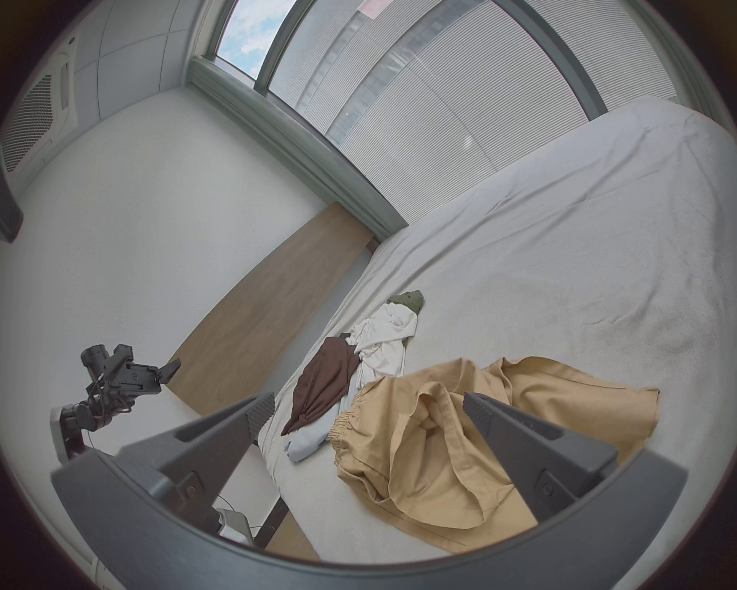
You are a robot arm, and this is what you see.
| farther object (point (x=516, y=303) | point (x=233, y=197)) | Point (x=233, y=197) |
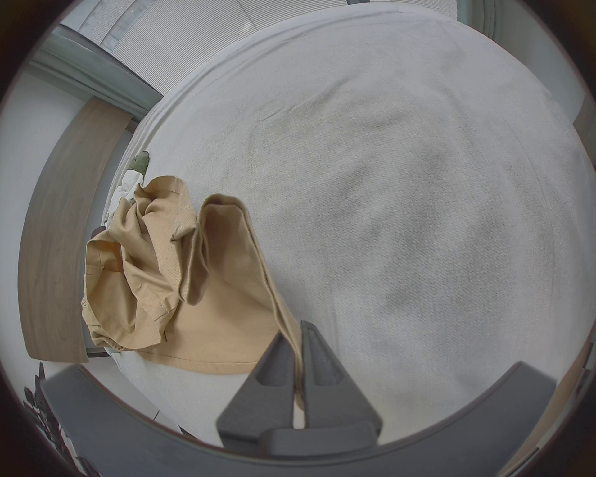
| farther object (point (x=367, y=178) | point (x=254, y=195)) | Point (x=254, y=195) |
